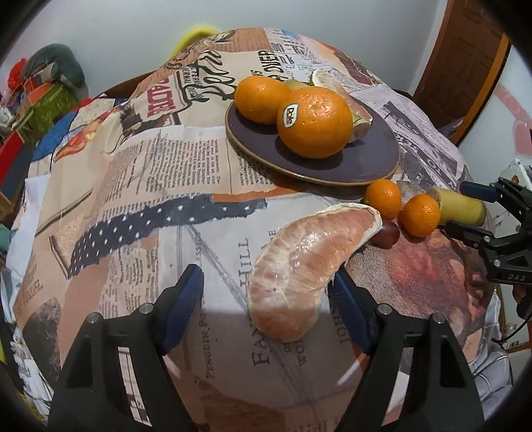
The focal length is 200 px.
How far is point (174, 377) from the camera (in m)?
0.081
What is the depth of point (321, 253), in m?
0.107
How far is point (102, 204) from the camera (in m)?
0.137
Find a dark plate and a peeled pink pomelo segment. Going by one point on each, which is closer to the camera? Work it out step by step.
Dark plate: pixel (368, 159), depth ≈ 18.5 cm
Peeled pink pomelo segment: pixel (292, 272), depth ≈ 10.3 cm
Depths: 10.3 < 18.5
Answer: peeled pink pomelo segment
